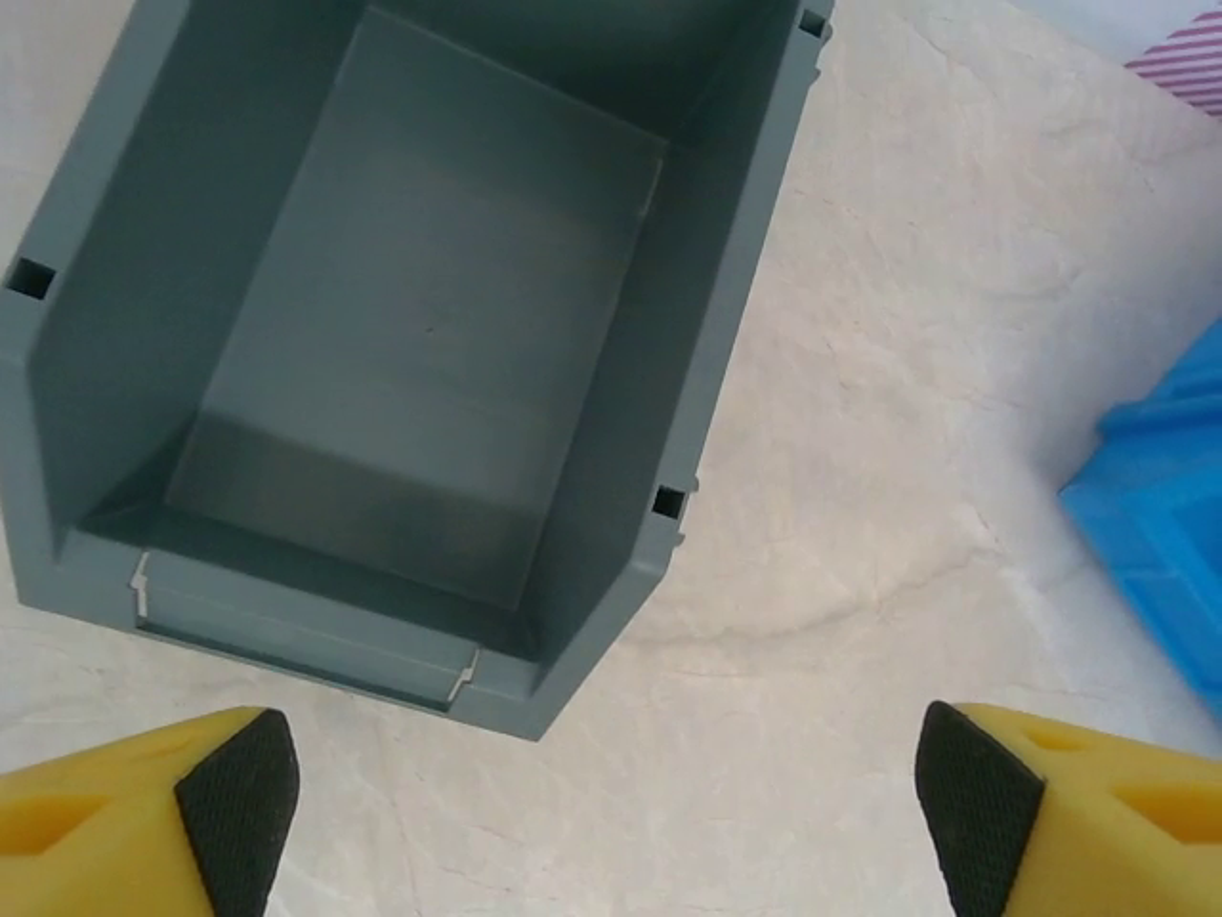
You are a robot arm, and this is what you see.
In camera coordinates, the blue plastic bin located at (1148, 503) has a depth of eleven inches.
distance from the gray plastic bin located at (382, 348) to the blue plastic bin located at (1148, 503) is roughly twelve inches
